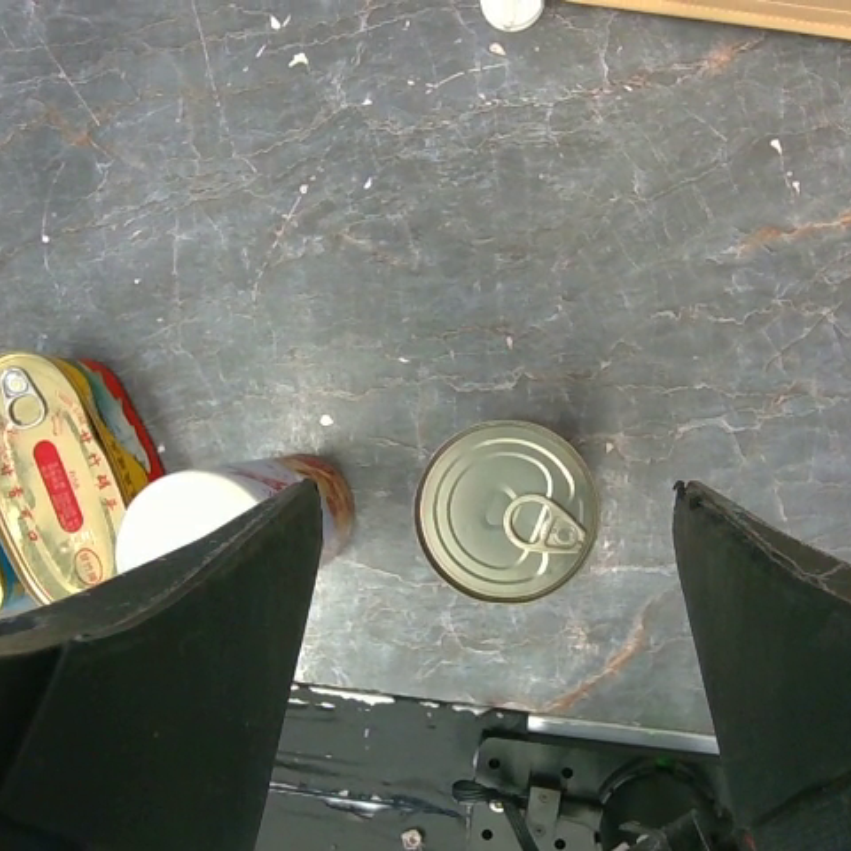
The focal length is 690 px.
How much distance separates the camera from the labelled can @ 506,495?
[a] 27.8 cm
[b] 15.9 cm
a
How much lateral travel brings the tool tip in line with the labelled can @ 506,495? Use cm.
right 0.3 cm
